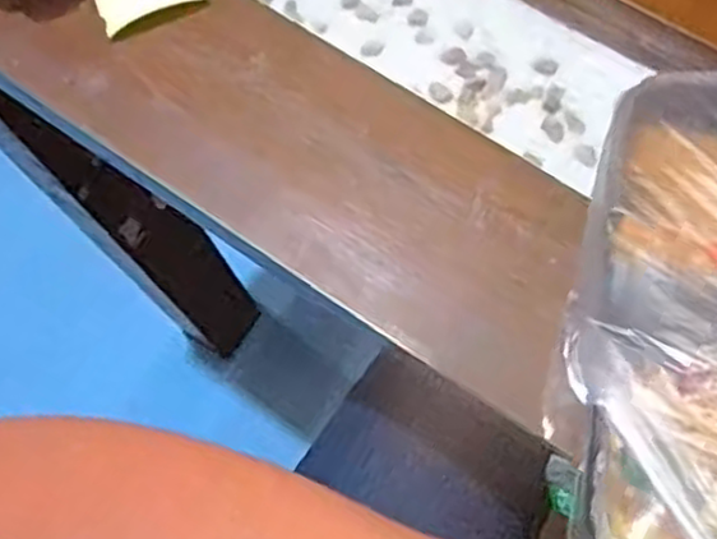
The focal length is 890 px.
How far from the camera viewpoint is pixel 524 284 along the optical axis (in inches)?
15.19

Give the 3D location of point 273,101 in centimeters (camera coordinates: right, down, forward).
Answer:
(-4.2, -8.7, 46.9)

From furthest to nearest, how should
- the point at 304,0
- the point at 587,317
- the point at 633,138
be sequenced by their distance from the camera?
the point at 304,0 > the point at 633,138 > the point at 587,317

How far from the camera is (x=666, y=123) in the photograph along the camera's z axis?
14.01 inches

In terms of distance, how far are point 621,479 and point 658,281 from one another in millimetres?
76

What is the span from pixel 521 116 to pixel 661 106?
0.117 m

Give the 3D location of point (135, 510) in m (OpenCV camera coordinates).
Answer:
(-0.058, 0.064, 0.244)

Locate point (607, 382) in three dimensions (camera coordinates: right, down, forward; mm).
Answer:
(83, 38, 287)

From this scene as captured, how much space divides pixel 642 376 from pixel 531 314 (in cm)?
9.8

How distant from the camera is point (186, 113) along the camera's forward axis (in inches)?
18.70

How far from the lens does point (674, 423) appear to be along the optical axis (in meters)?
0.269

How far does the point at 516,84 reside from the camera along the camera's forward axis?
48.3 centimetres

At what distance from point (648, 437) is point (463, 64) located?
0.279 m

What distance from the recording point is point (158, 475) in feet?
0.822

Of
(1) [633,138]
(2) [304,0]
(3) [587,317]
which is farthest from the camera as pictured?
(2) [304,0]

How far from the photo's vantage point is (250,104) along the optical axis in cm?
47.1

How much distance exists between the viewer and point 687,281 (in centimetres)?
30.5

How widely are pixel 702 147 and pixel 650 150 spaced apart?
2.1cm

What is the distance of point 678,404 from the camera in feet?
0.895

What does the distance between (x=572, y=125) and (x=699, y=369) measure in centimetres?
21.4

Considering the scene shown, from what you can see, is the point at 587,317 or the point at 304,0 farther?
the point at 304,0

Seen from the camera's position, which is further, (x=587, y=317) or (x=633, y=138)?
(x=633, y=138)
